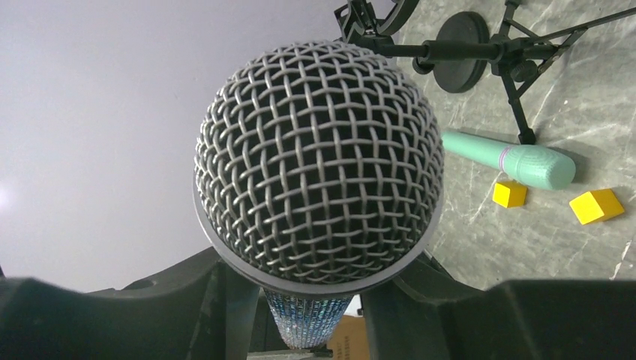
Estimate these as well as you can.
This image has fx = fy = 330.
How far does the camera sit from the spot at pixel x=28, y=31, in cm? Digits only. 56.5
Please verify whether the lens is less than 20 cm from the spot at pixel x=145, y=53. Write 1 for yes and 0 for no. 0
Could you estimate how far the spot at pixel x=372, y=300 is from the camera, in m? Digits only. 0.106
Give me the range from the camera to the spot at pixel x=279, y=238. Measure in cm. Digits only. 6.2
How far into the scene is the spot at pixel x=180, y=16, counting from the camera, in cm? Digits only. 60.6
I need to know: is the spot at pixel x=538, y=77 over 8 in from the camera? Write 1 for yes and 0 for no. 1
